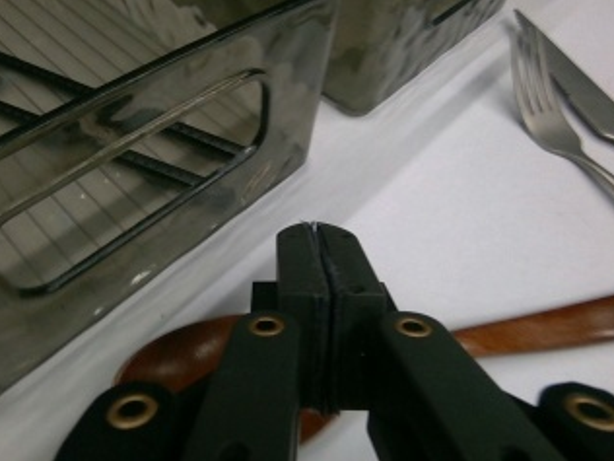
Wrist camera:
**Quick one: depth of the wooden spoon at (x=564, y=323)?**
15.2 cm

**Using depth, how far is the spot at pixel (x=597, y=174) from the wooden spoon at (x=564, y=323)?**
8.2 cm

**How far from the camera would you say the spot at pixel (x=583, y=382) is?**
15.2 cm

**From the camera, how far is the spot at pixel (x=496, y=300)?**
16.1 cm

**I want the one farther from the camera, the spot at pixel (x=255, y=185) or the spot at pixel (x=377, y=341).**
the spot at pixel (x=255, y=185)

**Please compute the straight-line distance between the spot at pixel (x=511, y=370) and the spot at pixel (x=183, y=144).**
15.1 cm

